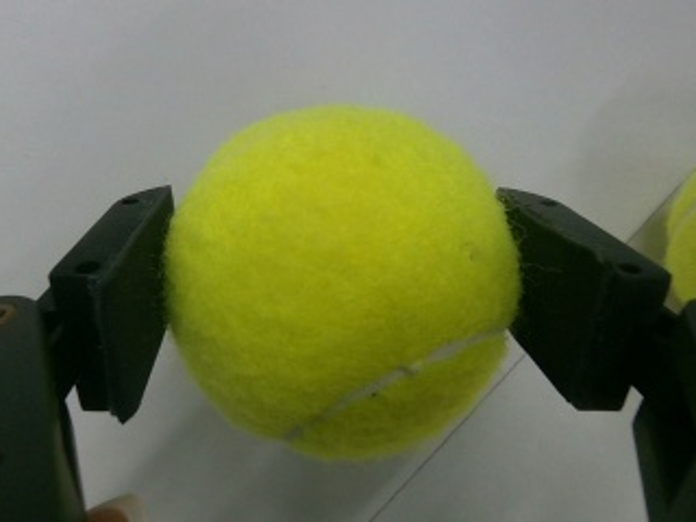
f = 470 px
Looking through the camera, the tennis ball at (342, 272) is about 7.6 cm away.
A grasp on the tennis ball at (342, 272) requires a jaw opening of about 6.8 cm.
